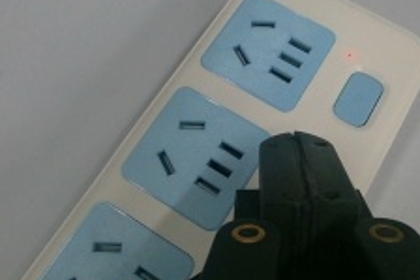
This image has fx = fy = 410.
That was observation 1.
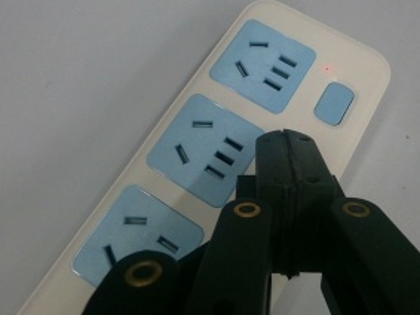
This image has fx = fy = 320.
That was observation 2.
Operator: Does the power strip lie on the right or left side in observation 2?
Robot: right
